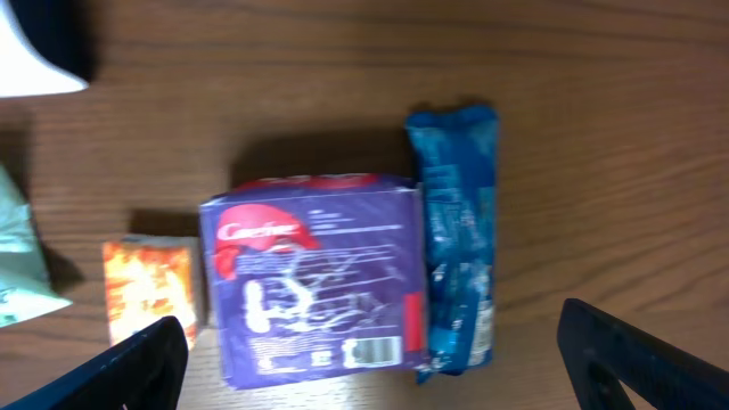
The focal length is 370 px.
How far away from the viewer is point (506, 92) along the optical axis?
10.01 inches

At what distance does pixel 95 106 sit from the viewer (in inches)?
9.38

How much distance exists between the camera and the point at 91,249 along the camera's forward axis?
0.837 ft

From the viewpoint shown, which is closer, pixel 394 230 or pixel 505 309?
pixel 394 230

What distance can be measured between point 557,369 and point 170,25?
380mm

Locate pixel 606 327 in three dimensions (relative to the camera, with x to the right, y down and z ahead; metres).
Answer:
(0.051, 0.026, 0.076)

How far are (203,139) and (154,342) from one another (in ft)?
0.623

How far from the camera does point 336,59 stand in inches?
9.57

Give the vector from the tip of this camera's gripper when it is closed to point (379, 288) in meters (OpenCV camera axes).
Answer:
(0.011, 0.014, 0.118)

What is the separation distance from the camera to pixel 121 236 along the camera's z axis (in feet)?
0.837

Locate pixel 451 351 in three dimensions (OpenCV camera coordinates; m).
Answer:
(0.062, 0.101, 0.252)

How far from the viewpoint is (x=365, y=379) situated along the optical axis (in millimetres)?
288

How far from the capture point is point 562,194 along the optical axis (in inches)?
10.65

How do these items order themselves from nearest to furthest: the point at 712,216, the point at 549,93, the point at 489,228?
the point at 489,228 < the point at 549,93 < the point at 712,216

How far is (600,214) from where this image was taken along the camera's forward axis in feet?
0.904

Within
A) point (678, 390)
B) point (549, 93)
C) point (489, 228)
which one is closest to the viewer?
point (678, 390)

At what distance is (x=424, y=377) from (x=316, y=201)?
17.0 cm

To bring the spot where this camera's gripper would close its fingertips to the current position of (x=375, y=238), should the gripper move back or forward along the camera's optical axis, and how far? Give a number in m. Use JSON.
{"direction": "forward", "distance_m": 0.114}

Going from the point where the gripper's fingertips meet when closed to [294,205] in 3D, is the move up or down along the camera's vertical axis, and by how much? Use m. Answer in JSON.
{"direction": "up", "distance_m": 0.034}

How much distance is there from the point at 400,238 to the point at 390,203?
2.1cm

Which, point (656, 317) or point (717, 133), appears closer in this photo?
point (717, 133)

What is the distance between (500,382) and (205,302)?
0.783 feet

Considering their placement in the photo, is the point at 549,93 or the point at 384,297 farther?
the point at 549,93

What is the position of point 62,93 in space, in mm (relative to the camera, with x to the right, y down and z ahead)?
(-192, -71, 235)

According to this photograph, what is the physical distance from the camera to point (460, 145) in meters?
0.230

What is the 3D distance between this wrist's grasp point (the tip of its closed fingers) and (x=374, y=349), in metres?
0.134
